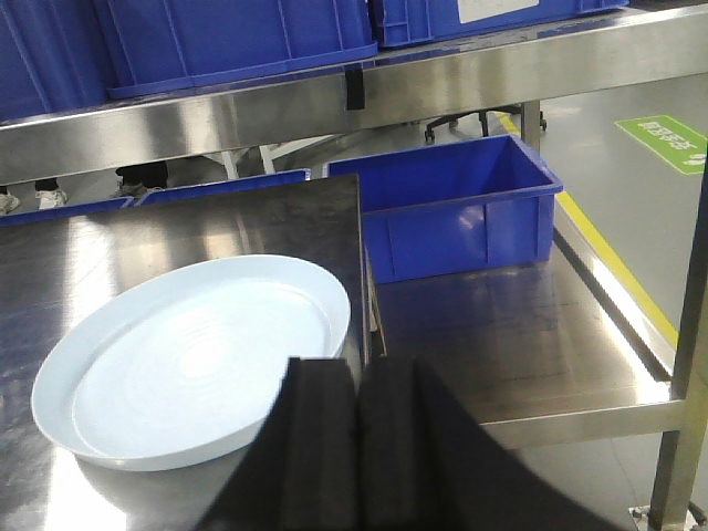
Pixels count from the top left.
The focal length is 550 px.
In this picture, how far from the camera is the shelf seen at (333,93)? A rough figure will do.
Looks like 55 centimetres.
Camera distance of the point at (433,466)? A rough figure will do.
8 centimetres.
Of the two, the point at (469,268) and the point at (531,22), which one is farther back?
The point at (469,268) is more distant.
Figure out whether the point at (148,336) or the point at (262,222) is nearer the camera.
The point at (148,336) is nearer the lens.
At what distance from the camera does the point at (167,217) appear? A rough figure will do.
56 centimetres from the camera.
